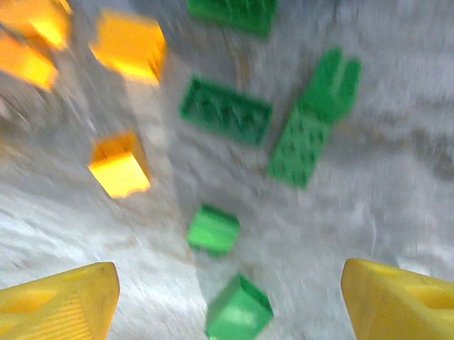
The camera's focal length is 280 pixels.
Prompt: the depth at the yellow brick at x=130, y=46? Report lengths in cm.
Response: Depth: 18.8 cm.

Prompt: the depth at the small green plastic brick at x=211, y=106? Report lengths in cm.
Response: Depth: 20.0 cm.

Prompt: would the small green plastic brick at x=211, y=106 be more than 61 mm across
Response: No.

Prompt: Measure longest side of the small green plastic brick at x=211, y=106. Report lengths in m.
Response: I'd say 0.063 m.

